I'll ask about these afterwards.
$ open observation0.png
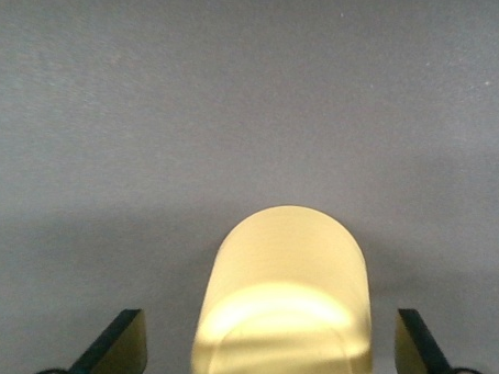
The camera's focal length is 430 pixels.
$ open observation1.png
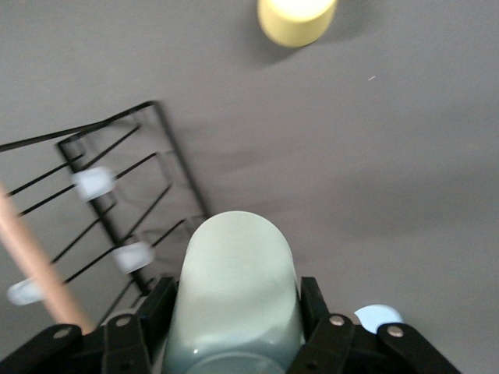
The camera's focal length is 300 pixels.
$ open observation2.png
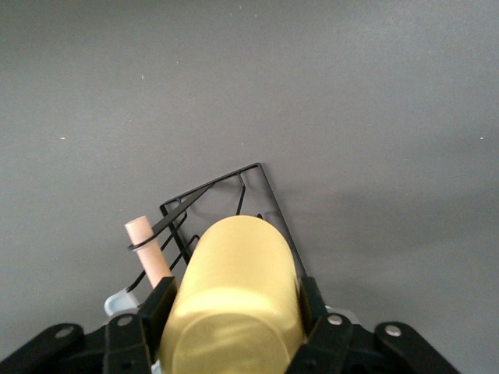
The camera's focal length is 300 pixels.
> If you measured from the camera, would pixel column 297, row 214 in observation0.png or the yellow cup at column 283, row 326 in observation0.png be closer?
The yellow cup at column 283, row 326 in observation0.png.
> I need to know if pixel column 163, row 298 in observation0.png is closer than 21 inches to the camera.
Yep.
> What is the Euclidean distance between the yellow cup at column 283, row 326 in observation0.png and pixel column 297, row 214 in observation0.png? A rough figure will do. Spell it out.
Three inches.
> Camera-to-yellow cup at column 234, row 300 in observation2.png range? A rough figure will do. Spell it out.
Five inches.
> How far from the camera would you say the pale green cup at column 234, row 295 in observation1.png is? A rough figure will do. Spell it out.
Five inches.
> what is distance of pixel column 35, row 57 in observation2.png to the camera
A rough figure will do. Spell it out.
Fourteen inches.
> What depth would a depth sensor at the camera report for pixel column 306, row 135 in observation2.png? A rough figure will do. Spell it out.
Thirteen inches.
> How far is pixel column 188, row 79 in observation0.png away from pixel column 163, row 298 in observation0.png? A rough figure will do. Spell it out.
Four inches.
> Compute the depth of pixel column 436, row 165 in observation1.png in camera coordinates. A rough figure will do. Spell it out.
Fourteen inches.
